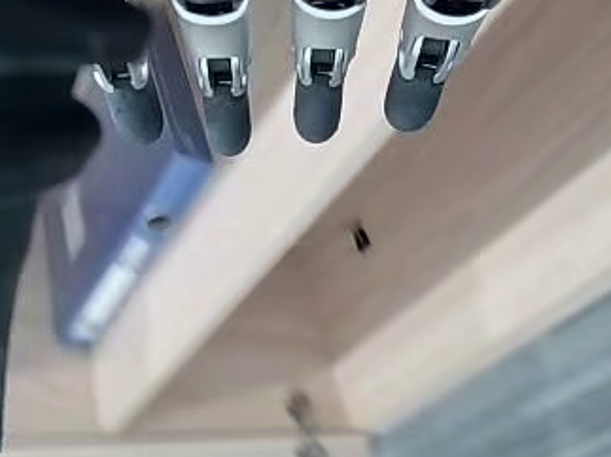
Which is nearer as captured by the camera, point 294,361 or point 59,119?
point 59,119

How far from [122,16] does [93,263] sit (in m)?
0.544

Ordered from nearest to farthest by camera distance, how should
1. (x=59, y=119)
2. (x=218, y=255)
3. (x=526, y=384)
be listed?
(x=59, y=119)
(x=218, y=255)
(x=526, y=384)

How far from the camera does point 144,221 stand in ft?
1.709

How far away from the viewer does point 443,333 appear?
2.468 ft

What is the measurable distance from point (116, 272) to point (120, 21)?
0.526m

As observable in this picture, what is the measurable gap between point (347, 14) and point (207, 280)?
1.193 feet

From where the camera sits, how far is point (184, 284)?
505 mm

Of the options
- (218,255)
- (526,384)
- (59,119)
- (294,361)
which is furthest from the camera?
(294,361)

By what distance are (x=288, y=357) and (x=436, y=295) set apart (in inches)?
8.73

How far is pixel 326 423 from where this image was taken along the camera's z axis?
2.746ft

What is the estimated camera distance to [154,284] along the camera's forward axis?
0.541 metres

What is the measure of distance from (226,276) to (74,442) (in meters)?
0.277

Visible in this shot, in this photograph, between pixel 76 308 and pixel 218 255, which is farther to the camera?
pixel 76 308

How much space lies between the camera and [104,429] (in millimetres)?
583

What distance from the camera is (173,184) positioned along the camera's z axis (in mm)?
502

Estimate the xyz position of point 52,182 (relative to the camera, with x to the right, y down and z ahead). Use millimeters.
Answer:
(-25, -5, 57)

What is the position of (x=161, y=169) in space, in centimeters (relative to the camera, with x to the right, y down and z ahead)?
(-12.3, -5.1, 50.3)

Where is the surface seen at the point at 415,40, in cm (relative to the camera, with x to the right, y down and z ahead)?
(2.4, -4.3, 14.6)

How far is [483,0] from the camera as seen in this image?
13.3 cm

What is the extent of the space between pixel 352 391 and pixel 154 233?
1.381 feet

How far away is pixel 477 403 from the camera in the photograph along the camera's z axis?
775mm

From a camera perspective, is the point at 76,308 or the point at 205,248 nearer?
the point at 205,248
